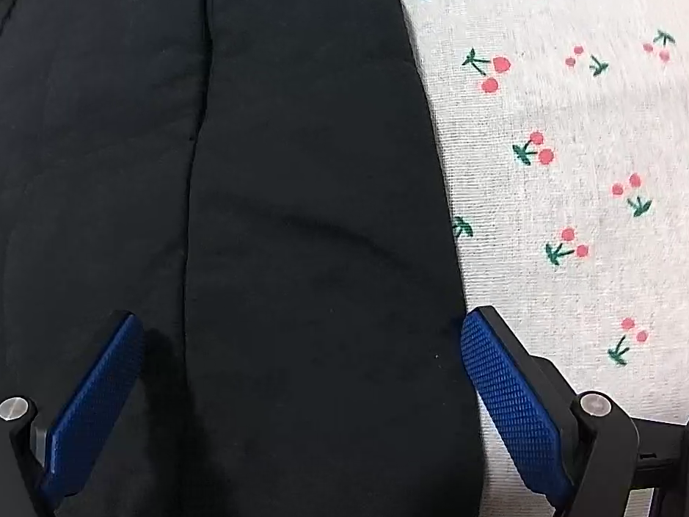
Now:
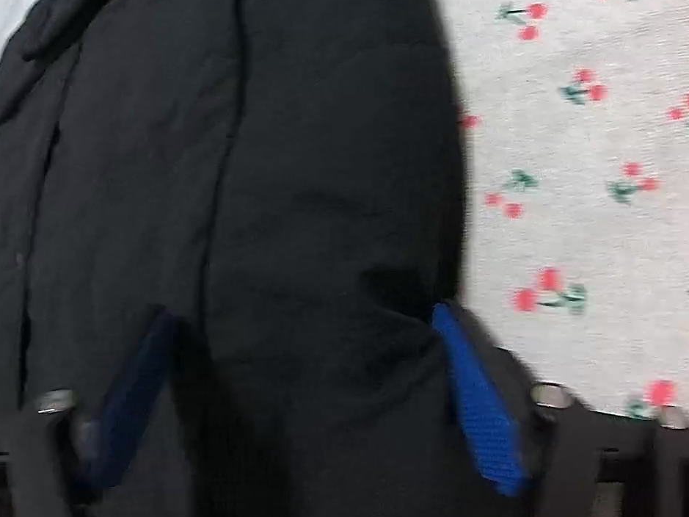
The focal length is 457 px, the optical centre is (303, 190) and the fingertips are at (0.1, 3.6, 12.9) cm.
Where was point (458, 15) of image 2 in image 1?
[422, 52]
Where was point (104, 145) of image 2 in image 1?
[30, 112]
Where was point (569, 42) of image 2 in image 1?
[528, 102]
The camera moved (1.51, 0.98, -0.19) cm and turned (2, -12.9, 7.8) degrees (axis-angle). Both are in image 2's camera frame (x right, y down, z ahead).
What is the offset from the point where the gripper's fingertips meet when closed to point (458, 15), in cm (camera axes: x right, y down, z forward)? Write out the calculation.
Match in image 1: (422, 52)
Lens distortion: too large to triangulate
Estimated depth ~ 14.9 cm
Right of the camera ~ 5.6 cm
Down from the camera ~ -6.3 cm
Offset = (right, down, depth) - fingertips = (5.6, -6.3, 14.9) - (0.1, 3.6, 12.9) = (5.5, -9.9, 2.0) cm
If I closed now, would that point be between the fingertips? no
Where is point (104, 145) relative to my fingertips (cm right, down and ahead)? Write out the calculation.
Match in image 1: (30, 112)
Lens distortion: too large to triangulate
Estimated depth ~ 24.3 cm
Right of the camera ~ -11.4 cm
Down from the camera ~ -2.6 cm
Offset = (right, down, depth) - fingertips = (-11.4, -2.6, 24.3) - (0.1, 3.6, 12.9) = (-11.5, -6.2, 11.4) cm
If I closed now, would that point be between the fingertips? no
